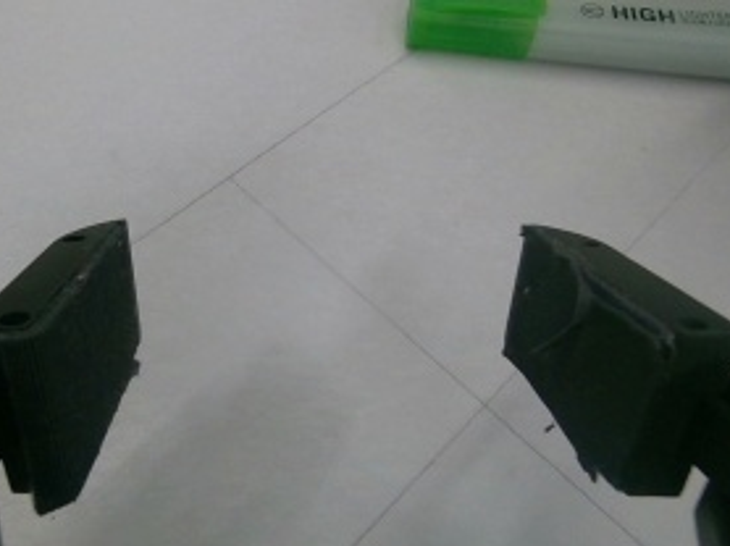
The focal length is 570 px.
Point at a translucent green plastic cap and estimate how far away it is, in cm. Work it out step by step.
Position in the image: (492, 38)
Edges: (408, 28), (536, 28)
Apparent span = 536 − 408 = 128 px
True span ≈ 3.9 cm
Distance from the camera = focal length × true span ÷ apparent span = 570 × 3.9 ÷ 128 = 17.4 cm
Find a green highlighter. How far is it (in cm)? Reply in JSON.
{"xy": [720, 40], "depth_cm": 17.1}
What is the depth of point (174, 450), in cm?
12.8
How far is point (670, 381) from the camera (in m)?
0.073
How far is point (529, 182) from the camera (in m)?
0.164
